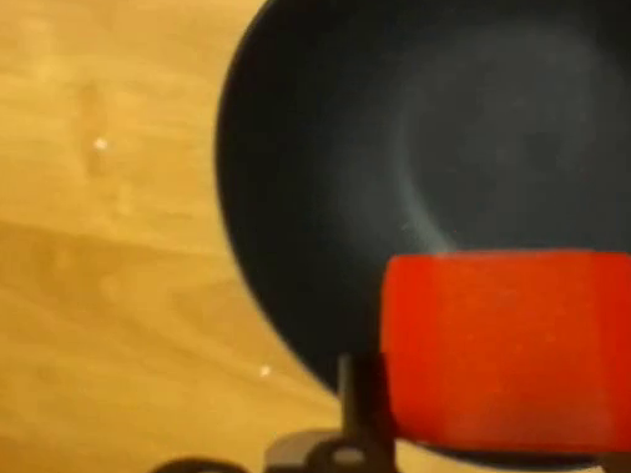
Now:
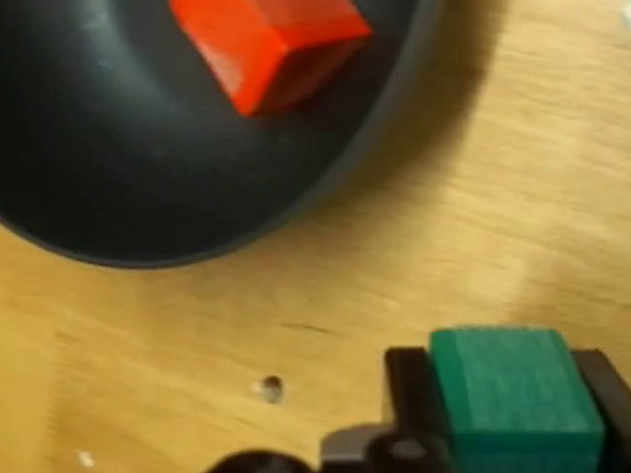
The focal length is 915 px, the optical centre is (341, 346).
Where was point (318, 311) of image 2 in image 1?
out of view
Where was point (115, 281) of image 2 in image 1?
hidden
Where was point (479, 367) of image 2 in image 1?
moved
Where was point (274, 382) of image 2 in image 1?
hidden
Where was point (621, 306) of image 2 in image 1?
out of view
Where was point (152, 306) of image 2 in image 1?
hidden
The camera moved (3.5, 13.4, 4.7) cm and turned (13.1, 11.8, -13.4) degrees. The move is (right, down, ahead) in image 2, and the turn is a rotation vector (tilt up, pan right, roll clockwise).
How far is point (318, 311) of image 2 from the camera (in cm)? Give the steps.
In image 1: out of view, so can't triangulate
Depth by eye ≈ 29.4 cm
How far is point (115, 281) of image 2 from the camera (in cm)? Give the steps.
In image 1: hidden, so can't triangulate
Depth by eye ≈ 31.9 cm
